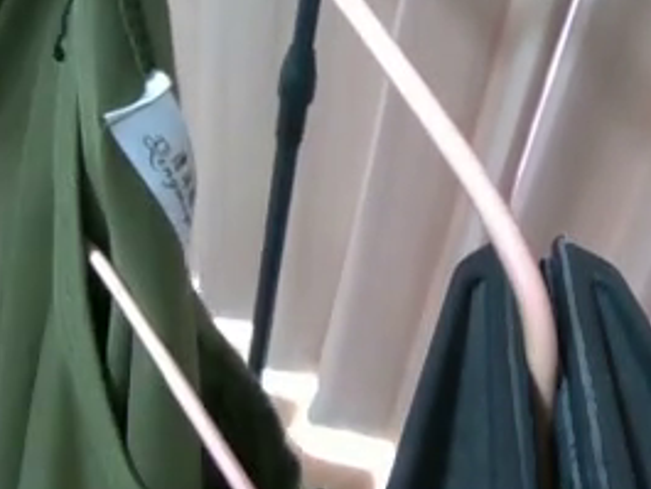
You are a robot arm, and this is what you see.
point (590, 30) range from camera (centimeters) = 76.3
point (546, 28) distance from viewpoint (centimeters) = 79.7
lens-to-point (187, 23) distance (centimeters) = 120.2
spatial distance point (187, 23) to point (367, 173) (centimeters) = 35.0
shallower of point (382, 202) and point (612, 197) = point (612, 197)
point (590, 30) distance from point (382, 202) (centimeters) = 39.1
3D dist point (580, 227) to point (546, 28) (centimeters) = 22.1
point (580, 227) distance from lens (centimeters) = 87.2
